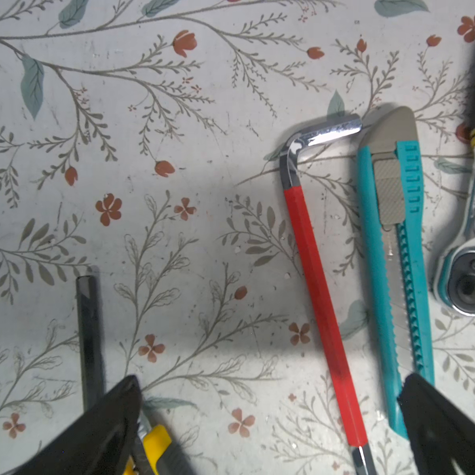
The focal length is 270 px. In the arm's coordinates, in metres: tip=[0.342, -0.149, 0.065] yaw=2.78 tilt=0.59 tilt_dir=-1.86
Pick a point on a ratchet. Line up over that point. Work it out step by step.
Ratchet: pixel (466, 279)
Where the gripper would land: (273, 349)
Gap right in the picture ≈ 0.095 m
Gap up in the picture ≈ 0.036 m
Picture right, in the arm's axes = (cos(yaw), sin(yaw)) = (cos(2.78), sin(2.78)) = (-0.935, 0.354)
Picture up, in the arm's axes = (-sin(yaw), cos(yaw)) = (-0.354, -0.935)
Move = gap right * picture right + gap up * picture up = 0.095 * (-0.935, 0.354) + 0.036 * (-0.354, -0.935) = (-0.102, 0.000) m
New position = tip + move = (0.342, -0.149) + (-0.102, 0.000) = (0.240, -0.149) m
Distance to move = sqrt((-0.102)^2 + 0.000^2) = 0.102 m
Lined up before moving (within 0.02 m)? 0.102 >= 0.02, so no
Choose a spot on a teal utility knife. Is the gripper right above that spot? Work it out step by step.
Teal utility knife: pixel (390, 173)
Where the gripper would land: (273, 349)
Gap right in the picture ≈ 0.061 m
Gap up in the picture ≈ 0.086 m
Picture right, in the arm's axes = (cos(yaw), sin(yaw)) = (cos(2.78), sin(2.78)) = (-0.935, 0.354)
Picture up, in the arm's axes = (-sin(yaw), cos(yaw)) = (-0.354, -0.935)
Move = gap right * picture right + gap up * picture up = 0.061 * (-0.935, 0.354) + 0.086 * (-0.354, -0.935) = (-0.087, -0.059) m
New position = tip + move = (0.342, -0.149) + (-0.087, -0.059) = (0.255, -0.208) m
Distance to move = sqrt((-0.087)^2 + (-0.059)^2) = 0.105 m
Lined up (within 0.02 m)? 0.105 >= 0.02, so no
